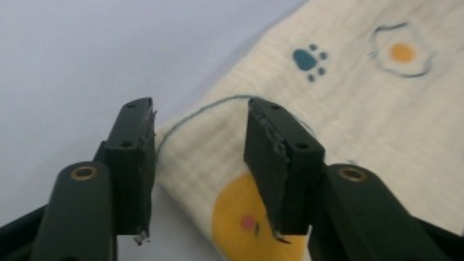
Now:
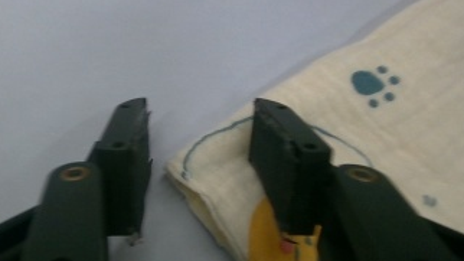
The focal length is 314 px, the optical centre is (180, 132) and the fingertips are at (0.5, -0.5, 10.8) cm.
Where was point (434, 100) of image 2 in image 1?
[351, 72]
